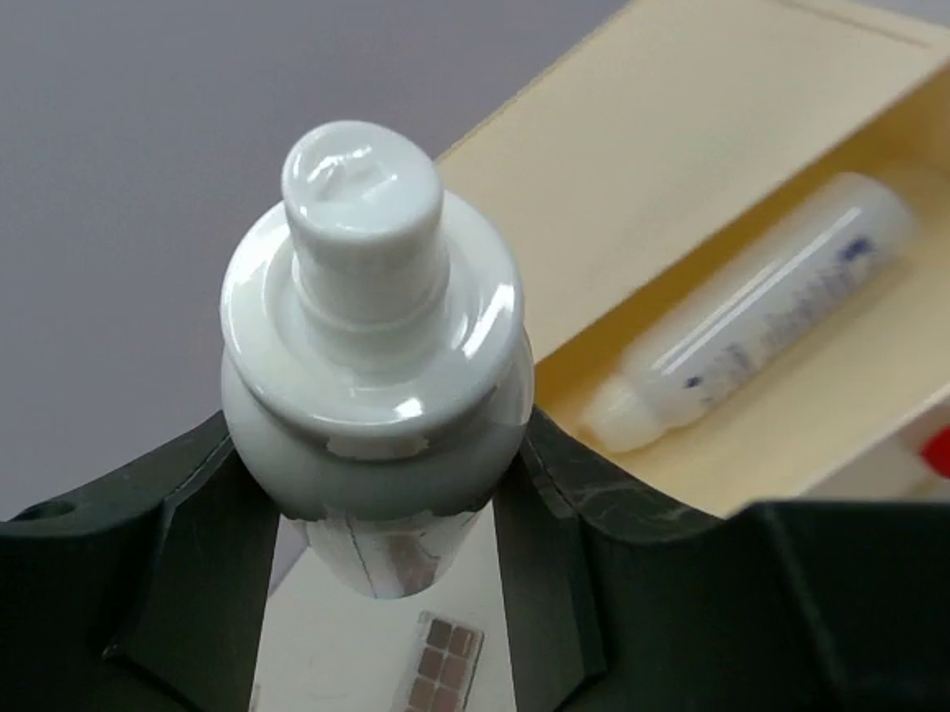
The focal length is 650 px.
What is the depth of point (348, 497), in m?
0.085
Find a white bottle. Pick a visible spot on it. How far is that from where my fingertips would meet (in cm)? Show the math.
Where the fingertips would meet: at (389, 397), depth ≈ 14.9 cm
White bottle: at (717, 338), depth ≈ 26.5 cm
Forward = object depth − fingertip depth = 26.5 − 14.9 = 11.6 cm
Right of the fingertips ≈ 13.2 cm
Down from the fingertips ≈ -1.1 cm
Distance = √(forward² + right² + down²) = √(11.6² + 13.2² + (-1.1)²) = 17.6 cm
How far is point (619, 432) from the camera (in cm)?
28.3
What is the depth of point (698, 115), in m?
0.289
